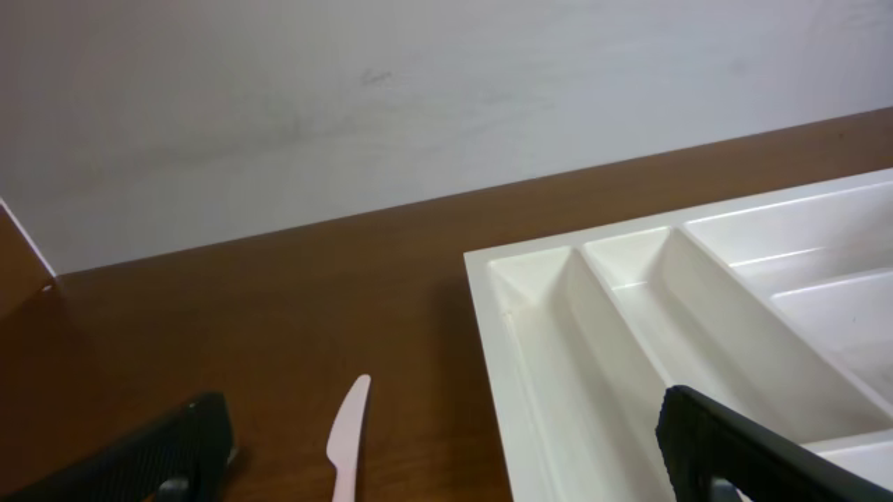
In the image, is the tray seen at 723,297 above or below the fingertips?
above
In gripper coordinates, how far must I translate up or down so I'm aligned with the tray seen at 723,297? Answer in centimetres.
down by 9.3 centimetres
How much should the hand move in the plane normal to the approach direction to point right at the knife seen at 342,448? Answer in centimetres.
left by 6.9 centimetres, down by 17.6 centimetres
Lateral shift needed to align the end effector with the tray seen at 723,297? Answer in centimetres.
right by 19.1 centimetres
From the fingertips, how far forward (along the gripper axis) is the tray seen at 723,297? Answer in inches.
about 7.7 inches
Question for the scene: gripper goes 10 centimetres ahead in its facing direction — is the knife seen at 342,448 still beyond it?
yes
